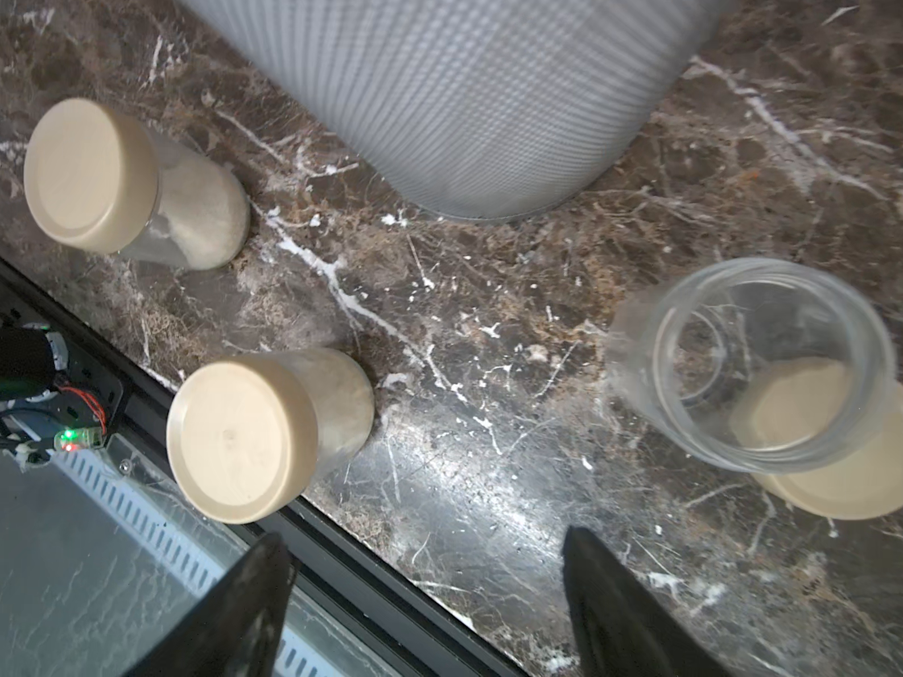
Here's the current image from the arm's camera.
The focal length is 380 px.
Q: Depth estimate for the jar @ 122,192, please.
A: 21.9 centimeters
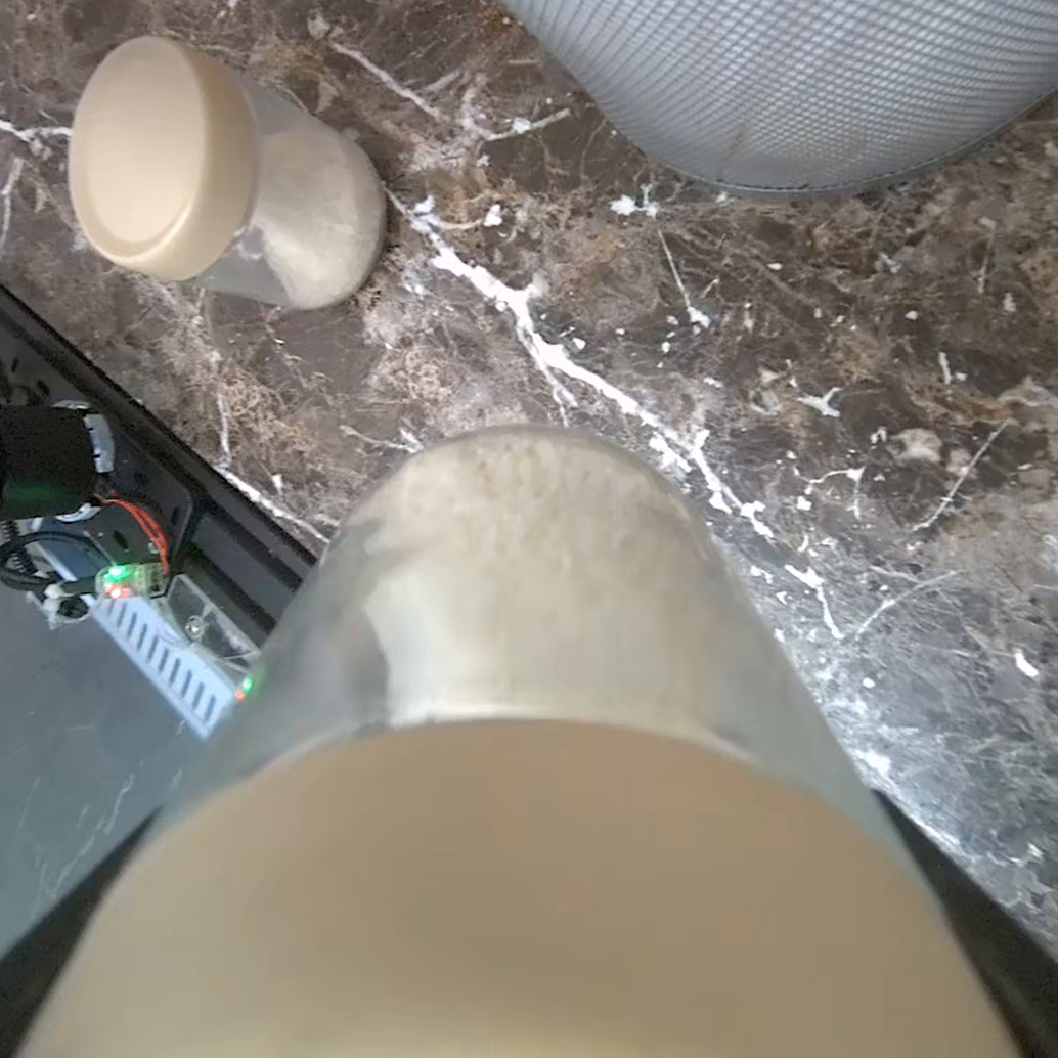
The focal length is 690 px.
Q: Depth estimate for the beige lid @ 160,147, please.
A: 25.4 centimeters
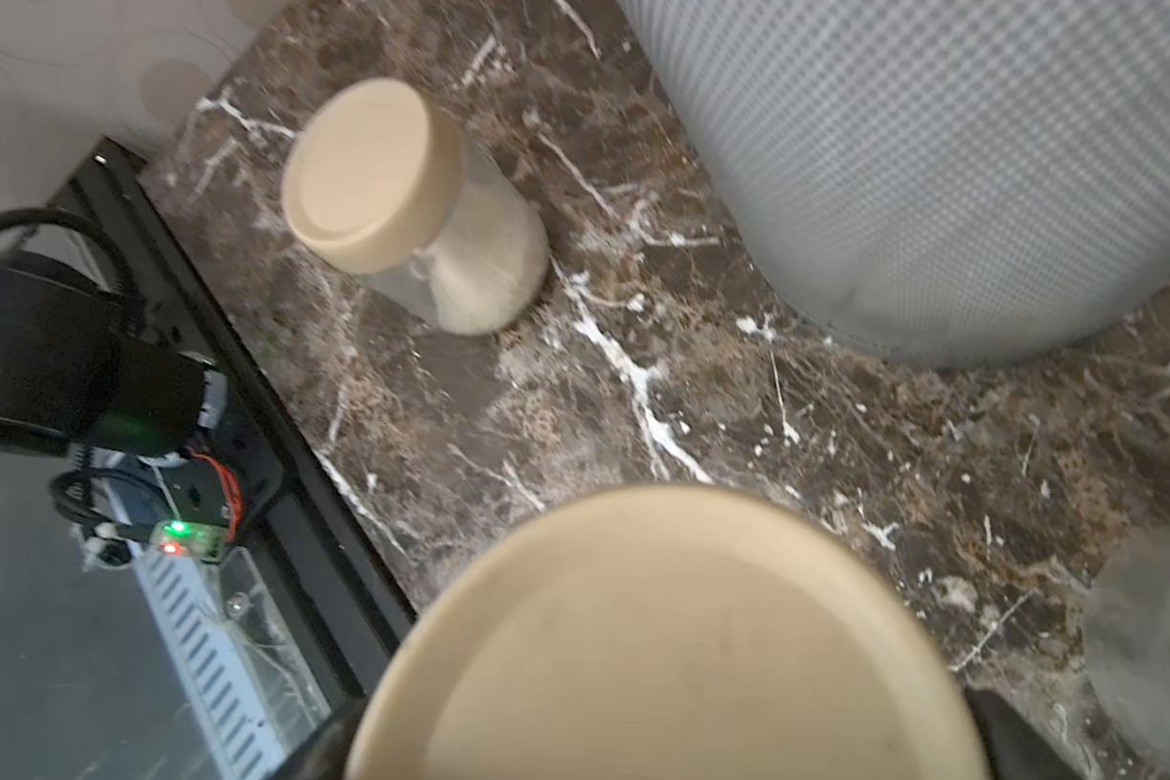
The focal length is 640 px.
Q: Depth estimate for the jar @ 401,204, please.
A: 26.9 centimeters
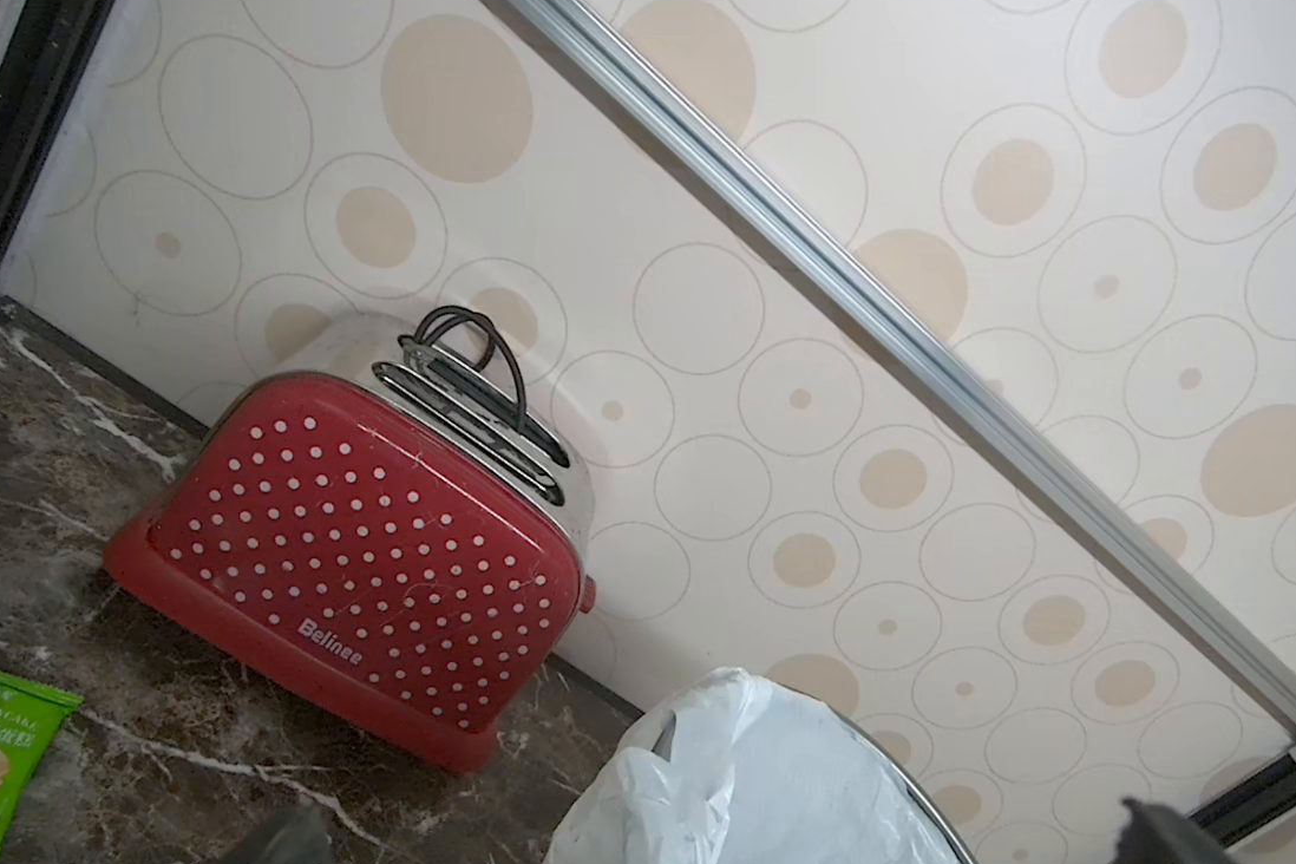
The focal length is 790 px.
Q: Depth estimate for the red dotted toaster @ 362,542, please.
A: 49.4 centimeters
